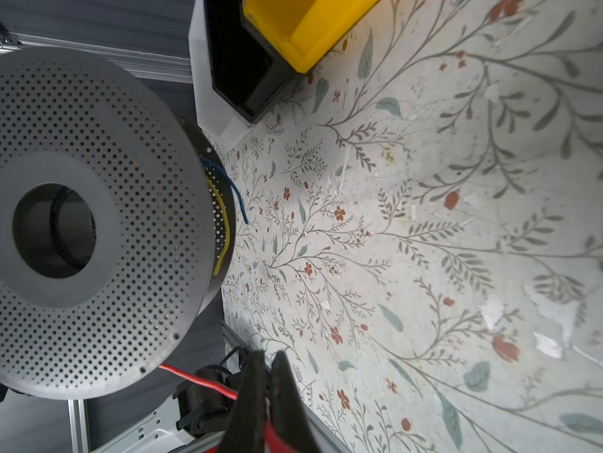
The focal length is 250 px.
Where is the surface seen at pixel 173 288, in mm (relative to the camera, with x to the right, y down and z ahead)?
(-77, 35, 143)

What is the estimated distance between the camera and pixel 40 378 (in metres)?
0.142

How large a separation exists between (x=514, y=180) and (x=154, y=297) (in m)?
0.203

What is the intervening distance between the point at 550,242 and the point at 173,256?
19.0 centimetres

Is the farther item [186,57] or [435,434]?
[186,57]

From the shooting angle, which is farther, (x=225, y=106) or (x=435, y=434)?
(x=225, y=106)

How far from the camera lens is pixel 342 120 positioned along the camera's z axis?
0.776ft

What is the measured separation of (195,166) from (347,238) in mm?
157

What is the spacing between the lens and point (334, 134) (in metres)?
0.247

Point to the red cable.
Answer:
(195, 378)

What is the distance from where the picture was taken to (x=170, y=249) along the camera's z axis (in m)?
0.140

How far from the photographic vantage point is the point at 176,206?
138 mm

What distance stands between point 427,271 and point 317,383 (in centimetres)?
21.8

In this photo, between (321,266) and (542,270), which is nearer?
(542,270)

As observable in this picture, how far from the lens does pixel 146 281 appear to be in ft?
0.463

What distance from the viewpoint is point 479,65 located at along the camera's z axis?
0.482 feet

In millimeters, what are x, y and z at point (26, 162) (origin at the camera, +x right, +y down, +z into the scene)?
(-161, -35, 129)

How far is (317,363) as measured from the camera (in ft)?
1.042
